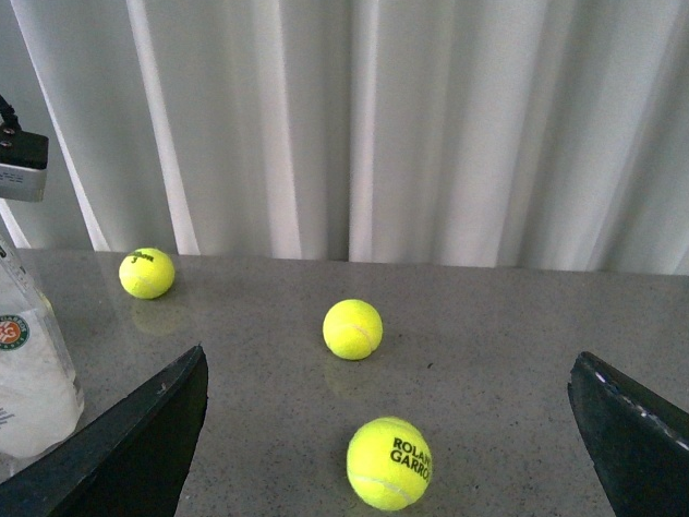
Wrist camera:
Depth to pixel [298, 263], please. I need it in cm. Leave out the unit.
70
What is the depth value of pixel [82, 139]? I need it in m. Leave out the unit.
0.62
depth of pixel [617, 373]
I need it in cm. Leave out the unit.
9
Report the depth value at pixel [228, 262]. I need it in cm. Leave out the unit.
70
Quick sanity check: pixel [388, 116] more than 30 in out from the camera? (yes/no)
No
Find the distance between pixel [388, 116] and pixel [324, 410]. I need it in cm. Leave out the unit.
38
